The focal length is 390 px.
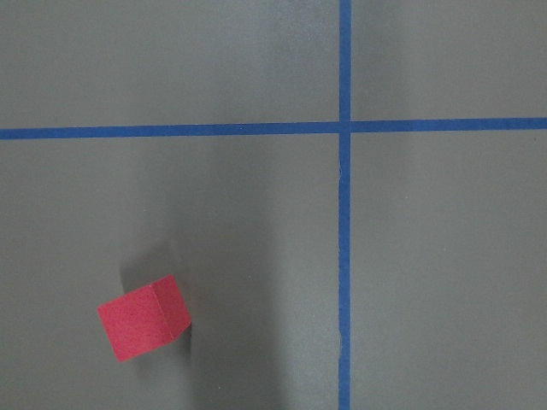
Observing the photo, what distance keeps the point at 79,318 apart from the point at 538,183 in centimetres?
43.6

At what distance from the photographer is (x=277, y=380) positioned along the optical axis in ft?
1.195

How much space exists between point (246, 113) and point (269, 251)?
0.128 m

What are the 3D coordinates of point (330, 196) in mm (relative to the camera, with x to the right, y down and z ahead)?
(51, -6, 356)

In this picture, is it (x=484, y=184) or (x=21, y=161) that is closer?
(x=484, y=184)

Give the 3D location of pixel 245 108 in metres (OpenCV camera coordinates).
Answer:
(-0.025, -0.087, 0.359)

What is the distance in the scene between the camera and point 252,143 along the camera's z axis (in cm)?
35.9

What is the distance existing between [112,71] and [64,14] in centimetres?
7.1

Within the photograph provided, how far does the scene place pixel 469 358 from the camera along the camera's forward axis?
0.351 m

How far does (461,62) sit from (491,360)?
26.5 cm

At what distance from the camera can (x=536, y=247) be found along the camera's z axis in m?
0.344

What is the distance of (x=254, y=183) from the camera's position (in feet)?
1.182

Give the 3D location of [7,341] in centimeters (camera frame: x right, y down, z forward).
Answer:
(-26.0, 13.5, 38.3)

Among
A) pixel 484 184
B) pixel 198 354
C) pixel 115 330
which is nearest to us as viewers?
pixel 115 330

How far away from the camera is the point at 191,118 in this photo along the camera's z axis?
36.3 cm

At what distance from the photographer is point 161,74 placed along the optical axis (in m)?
0.363

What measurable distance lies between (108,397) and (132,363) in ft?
0.139

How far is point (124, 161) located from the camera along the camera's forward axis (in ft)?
1.210

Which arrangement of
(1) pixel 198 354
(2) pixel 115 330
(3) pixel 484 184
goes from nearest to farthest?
(2) pixel 115 330 → (3) pixel 484 184 → (1) pixel 198 354

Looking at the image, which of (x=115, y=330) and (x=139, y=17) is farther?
(x=139, y=17)

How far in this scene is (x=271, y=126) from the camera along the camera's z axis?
1.172ft

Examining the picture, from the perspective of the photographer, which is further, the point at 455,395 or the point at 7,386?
the point at 7,386

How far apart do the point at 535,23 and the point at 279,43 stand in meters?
0.221
